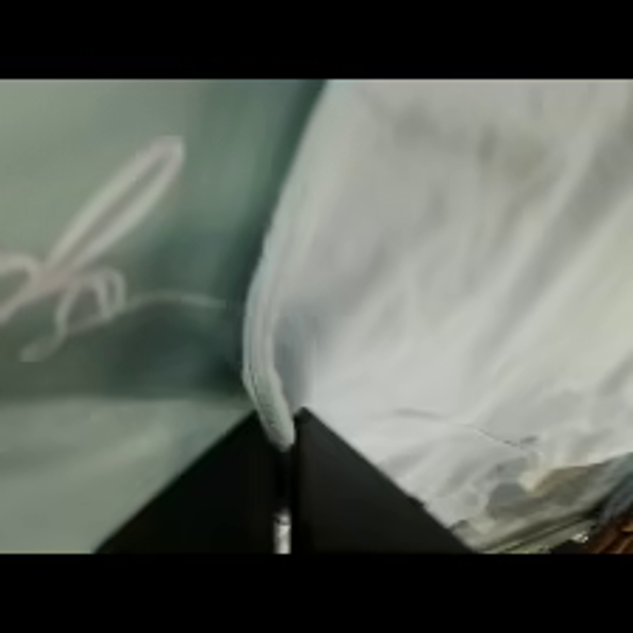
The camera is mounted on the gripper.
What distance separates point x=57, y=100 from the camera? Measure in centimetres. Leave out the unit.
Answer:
9.6
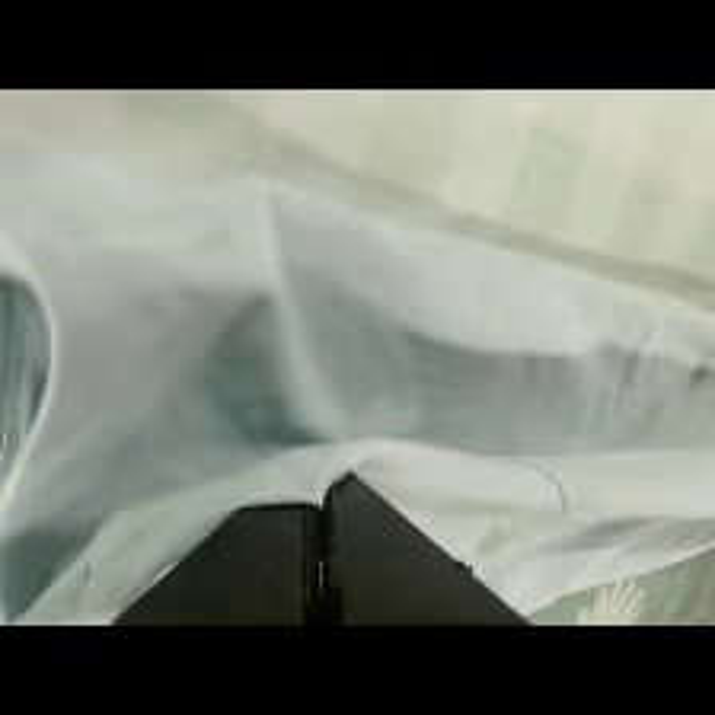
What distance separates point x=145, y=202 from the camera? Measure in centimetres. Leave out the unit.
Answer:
20.4
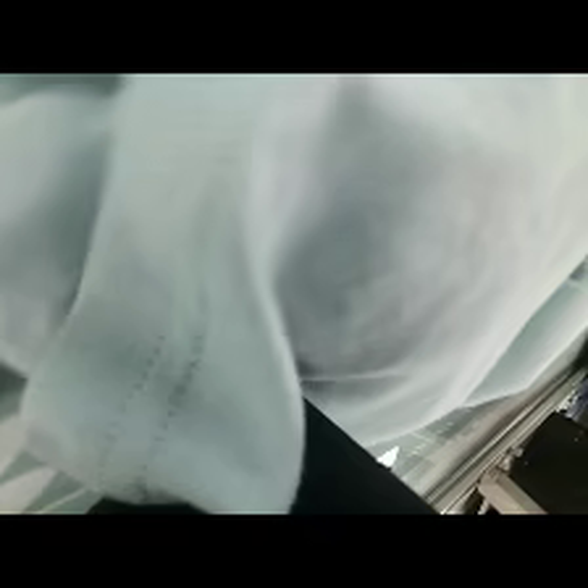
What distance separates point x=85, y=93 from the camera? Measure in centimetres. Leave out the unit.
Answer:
11.8
